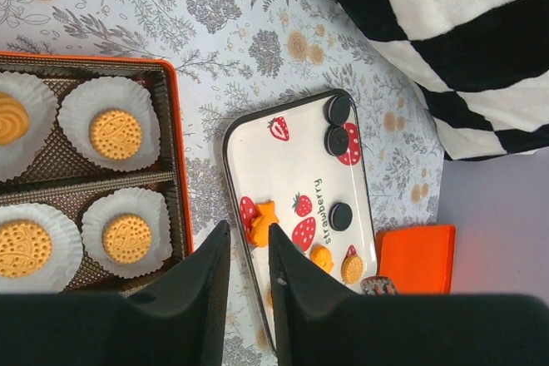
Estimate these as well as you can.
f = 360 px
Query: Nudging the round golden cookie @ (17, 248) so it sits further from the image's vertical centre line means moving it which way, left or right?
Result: Left
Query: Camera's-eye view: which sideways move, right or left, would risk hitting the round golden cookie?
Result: Left
